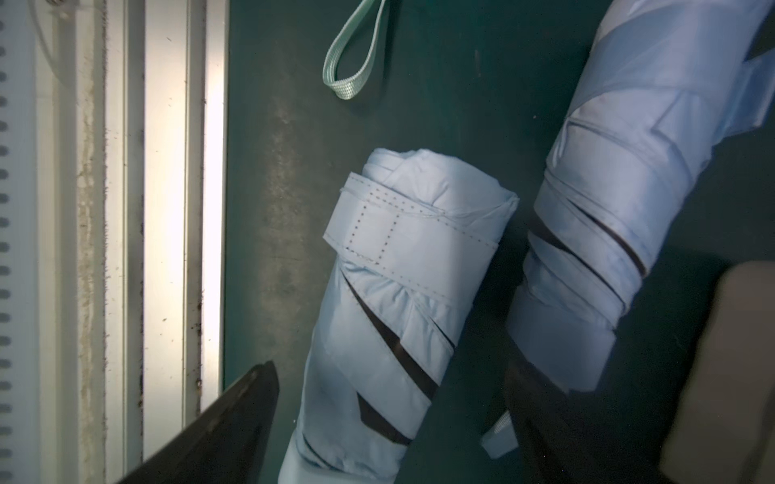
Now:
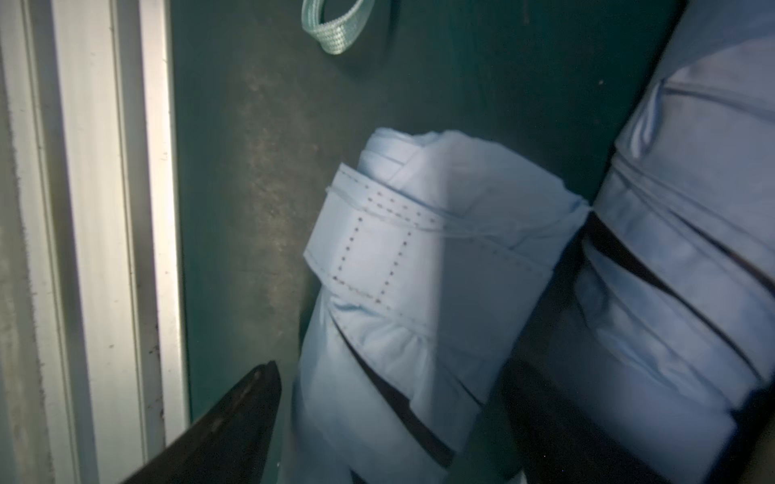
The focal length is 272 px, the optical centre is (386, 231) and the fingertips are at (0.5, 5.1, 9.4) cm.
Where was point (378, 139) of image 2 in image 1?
[376, 155]
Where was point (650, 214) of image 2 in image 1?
[558, 203]
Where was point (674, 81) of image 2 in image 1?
[572, 117]
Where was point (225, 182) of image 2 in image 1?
[261, 190]
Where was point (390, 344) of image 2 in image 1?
[386, 295]
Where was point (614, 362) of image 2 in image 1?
[540, 305]
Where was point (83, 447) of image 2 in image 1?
[132, 408]
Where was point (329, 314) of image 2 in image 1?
[342, 275]
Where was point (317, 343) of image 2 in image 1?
[334, 297]
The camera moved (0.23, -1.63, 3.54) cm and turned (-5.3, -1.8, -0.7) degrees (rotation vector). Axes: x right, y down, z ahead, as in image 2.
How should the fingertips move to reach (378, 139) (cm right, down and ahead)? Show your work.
Match in image 1: (376, 155)
Lens distortion: small, but non-square pixels can throw off triangulation
Estimated depth: about 7.6 cm
Right of the camera: about -0.2 cm
Down from the camera: about -2.4 cm
From the fingertips = (right, down, depth) - fingertips = (-0.2, -2.4, 7.6) - (0.5, 5.1, 9.4) = (-0.7, -7.5, -1.8) cm
Is that point where the fingertips would close? no
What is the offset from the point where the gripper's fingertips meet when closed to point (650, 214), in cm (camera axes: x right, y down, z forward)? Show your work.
Match in image 1: (558, 203)
Lens distortion: small
Without the rotation = (558, 203) rotated by (5.3, 1.8, 0.7) degrees = (573, 179)
Shift in x = 573 - 650 = -77 px
Pixels from centre = 573 - 386 = 187 px
Depth = (focal length * move right - pixels from centre * move ahead) / shift = (272 * 0.23 - 187 * 3.54) / (-77) = (62.56 - 661.98) / (-77) = -599.42 / (-77) = 7.8 cm
Right of the camera = (x - centre x) * depth / focal length = (650 - 386) * 7.8 / 272 = 7.6 cm
Down from the camera = (y - centre y) * depth / focal length = (214 - 231) * 7.8 / 272 = -0.5 cm
From the fingertips = (right, down, depth) - fingertips = (7.6, -0.5, 7.8) - (0.5, 5.1, 9.4) = (7.1, -5.6, -1.6) cm
Is that point where the fingertips would close? no
